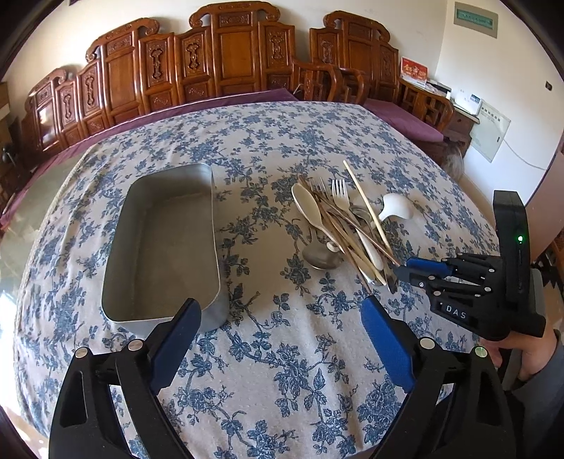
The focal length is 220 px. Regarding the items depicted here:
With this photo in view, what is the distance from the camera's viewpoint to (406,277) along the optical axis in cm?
20.9

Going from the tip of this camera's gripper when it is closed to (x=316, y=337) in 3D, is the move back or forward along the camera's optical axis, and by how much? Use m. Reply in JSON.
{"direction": "forward", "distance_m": 0.063}

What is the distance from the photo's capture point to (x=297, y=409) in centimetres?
15.0

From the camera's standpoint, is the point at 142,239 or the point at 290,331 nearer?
the point at 290,331

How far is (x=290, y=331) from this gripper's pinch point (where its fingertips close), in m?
0.086

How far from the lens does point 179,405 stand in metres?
0.141

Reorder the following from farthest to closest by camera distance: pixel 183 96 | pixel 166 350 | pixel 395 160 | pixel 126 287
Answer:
pixel 183 96 > pixel 395 160 > pixel 126 287 > pixel 166 350

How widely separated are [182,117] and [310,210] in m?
0.540

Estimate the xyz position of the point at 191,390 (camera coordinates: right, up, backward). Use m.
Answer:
(-0.083, -0.139, -0.153)

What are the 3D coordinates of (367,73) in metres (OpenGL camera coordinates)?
(0.595, 1.149, -1.085)

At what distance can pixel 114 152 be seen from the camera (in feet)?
1.376

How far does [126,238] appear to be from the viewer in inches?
8.45

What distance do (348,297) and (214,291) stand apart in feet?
0.472

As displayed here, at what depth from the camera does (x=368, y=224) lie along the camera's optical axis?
0.287 meters

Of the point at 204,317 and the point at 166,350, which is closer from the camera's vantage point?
the point at 166,350

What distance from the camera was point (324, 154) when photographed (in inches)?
15.69

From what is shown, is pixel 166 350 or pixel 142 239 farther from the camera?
pixel 142 239

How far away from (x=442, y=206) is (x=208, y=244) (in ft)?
1.361

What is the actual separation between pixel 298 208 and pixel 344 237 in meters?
0.071

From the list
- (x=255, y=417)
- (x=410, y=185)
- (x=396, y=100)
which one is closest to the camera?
(x=255, y=417)

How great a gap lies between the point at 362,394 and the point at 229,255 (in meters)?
0.209

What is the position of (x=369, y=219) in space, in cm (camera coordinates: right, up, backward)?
(12.7, 3.0, -29.4)

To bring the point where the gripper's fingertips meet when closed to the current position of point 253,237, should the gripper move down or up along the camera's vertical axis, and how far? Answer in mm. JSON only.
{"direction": "up", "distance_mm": 38}

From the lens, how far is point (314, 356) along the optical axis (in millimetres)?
182

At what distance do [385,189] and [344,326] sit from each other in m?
0.256

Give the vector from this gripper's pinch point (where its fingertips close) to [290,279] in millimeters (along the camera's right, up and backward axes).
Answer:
(9, -7, -101)

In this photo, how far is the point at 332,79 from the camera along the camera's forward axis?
0.659m
